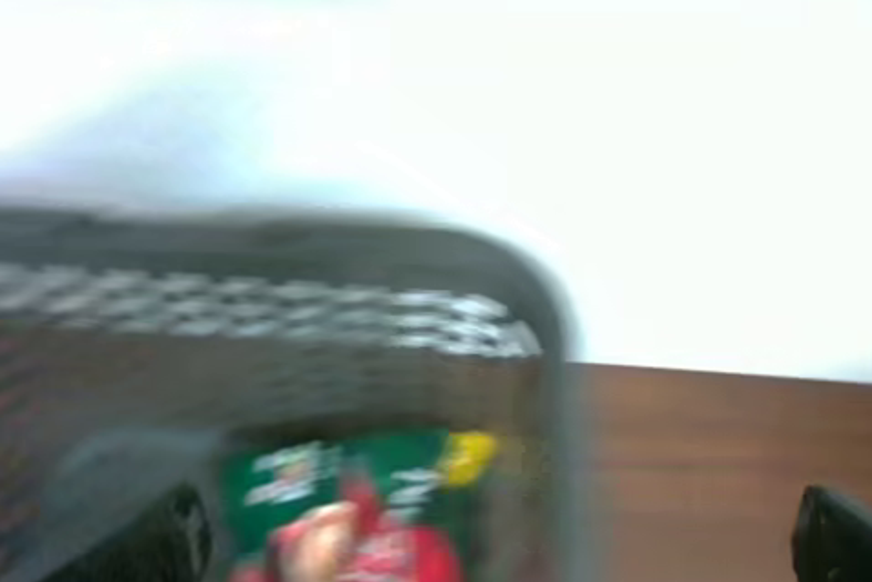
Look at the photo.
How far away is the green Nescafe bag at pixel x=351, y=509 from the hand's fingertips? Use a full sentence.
The straight-line distance between the gripper tips and the green Nescafe bag is 14.8 inches.
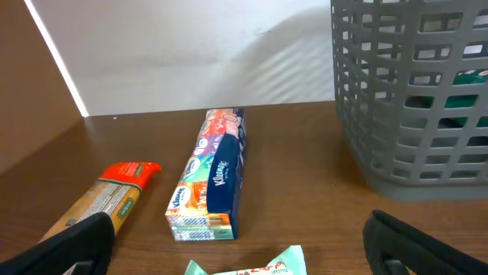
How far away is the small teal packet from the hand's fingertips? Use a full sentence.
The straight-line distance between the gripper tips and the small teal packet is 5.5 inches.
